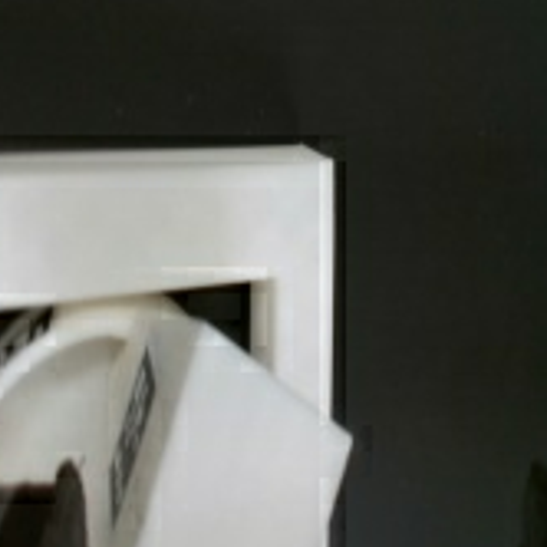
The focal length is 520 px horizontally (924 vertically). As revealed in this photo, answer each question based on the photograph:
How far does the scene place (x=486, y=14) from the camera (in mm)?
208

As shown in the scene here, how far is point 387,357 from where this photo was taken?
0.214m

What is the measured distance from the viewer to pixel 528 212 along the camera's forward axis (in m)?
0.227

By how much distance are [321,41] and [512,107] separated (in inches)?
3.46

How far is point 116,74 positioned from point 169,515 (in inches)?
4.02

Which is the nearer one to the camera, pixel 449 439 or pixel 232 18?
pixel 232 18

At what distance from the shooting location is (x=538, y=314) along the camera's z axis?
23.6 centimetres

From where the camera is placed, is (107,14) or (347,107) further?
(347,107)

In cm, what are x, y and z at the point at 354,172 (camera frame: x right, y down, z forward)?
(3.1, -2.2, 19.9)

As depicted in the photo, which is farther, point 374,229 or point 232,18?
point 374,229

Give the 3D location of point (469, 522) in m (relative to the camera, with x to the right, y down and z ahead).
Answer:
(0.088, 0.063, 0.239)

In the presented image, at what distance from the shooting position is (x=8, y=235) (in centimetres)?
13.8

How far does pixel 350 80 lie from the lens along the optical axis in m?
0.194

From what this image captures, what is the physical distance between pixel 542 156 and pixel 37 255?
0.658 feet

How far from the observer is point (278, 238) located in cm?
16.2

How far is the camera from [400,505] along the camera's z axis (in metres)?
0.226

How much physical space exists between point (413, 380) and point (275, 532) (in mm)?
135

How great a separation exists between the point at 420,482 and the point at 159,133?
13.8cm

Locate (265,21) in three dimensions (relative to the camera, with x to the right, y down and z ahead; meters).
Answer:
(-0.003, -0.050, 0.181)

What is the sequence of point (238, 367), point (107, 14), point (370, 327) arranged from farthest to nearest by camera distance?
1. point (370, 327)
2. point (107, 14)
3. point (238, 367)

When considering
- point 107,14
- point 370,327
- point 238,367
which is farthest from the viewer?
point 370,327

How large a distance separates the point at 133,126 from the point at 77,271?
3.9cm

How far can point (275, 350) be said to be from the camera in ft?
0.550
